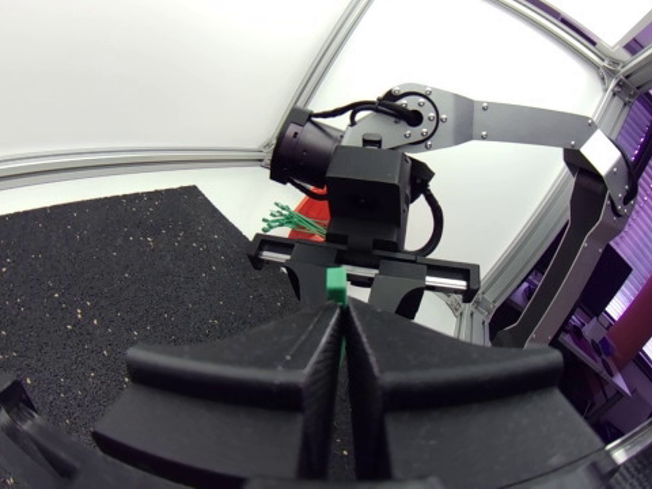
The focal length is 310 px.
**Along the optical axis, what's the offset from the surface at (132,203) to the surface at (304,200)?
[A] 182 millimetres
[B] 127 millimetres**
[B]

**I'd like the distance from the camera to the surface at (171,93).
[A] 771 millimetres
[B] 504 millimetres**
[B]

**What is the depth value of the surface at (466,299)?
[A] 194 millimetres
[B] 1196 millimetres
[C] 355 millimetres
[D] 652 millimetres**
[A]

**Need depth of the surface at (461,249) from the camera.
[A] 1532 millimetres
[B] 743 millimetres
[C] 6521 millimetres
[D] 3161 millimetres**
[B]

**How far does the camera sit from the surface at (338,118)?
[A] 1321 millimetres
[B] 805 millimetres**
[B]

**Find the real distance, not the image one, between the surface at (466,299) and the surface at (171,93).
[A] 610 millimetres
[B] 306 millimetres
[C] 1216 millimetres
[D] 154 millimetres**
[A]

